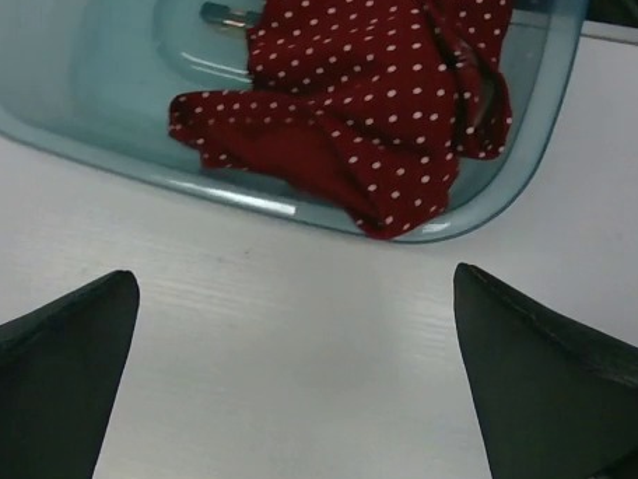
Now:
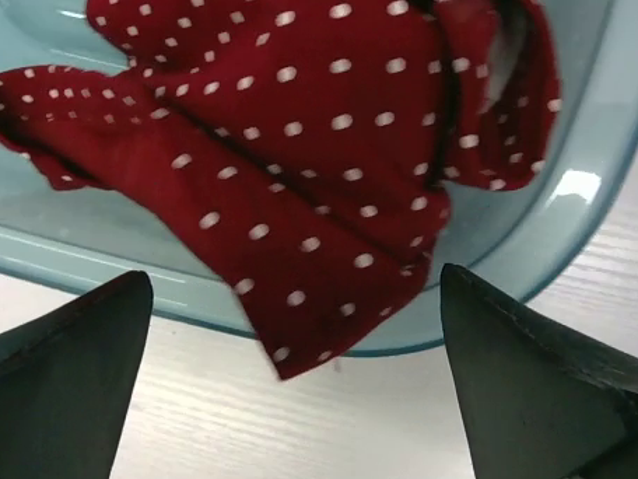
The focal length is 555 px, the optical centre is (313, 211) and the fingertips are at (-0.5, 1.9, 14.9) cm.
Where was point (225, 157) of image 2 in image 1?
[356, 133]
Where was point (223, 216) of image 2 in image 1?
[359, 158]
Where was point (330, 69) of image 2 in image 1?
[413, 91]
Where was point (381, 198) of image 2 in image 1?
[431, 153]
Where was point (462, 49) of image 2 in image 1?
[468, 88]
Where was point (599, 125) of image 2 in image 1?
[528, 138]
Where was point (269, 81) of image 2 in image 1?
[382, 96]
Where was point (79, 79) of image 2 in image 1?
[248, 98]
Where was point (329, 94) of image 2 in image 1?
[412, 102]
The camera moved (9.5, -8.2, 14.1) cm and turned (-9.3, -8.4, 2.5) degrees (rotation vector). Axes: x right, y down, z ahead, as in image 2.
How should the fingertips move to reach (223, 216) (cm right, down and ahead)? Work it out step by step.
In image 1: (359, 158)
Lens distortion: small
Corrected for the turn = (359, 158) rotated by (9.3, 8.4, -2.5) degrees = (441, 58)
Parallax in x = 441 − 223 = 218 px
Pixels from centre = 441 − 313 = 128 px
Depth = (focal length × move right − pixels from centre × move ahead) ÷ parallax = (555 × 9.5 − 128 × 14.1) ÷ 218 = (5272.5 − 1804.8) ÷ 218 = 3467.7 ÷ 218 = 15.9 cm
Right of the camera = (x − centre x) × depth ÷ focal length = (223 − 313) × 15.9 ÷ 555 = -2.6 cm
Down from the camera = (y − centre y) × depth ÷ focal length = (216 − 211) × 15.9 ÷ 555 = 0.1 cm
Offset = (right, down, depth) − fingertips = (-2.6, 0.1, 15.9) − (-0.5, 1.9, 14.9) = (-2.1, -1.8, 1.0) cm
Is that point where the fingertips would close? no
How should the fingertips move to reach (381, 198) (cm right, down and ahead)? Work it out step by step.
In image 1: (431, 153)
Lens distortion: small
Corrected for the turn = (431, 153) rotated by (9.3, 8.4, -2.5) degrees = (520, 47)
Parallax in y = 47 − 198 = -151 px
Pixels from centre = 47 − 211 = -164 px
Depth = (focal length × move down − pixels from centre × move ahead) ÷ parallax = (555 × (-8.2) − (-164) × 14.1) ÷ (-151) = (-4551 − (-2312.4)) ÷ (-151) = -2238.6 ÷ (-151) = 14.8 cm
Right of the camera = (x − centre x) × depth ÷ focal length = (381 − 313) × 14.8 ÷ 555 = 1.8 cm
Down from the camera = (y − centre y) × depth ÷ focal length = (198 − 211) × 14.8 ÷ 555 = -0.3 cm
Offset = (right, down, depth) − fingertips = (1.8, -0.3, 14.8) − (-0.5, 1.9, 14.9) = (2.3, -2.2, -0.1) cm
Is that point where the fingertips would close? no
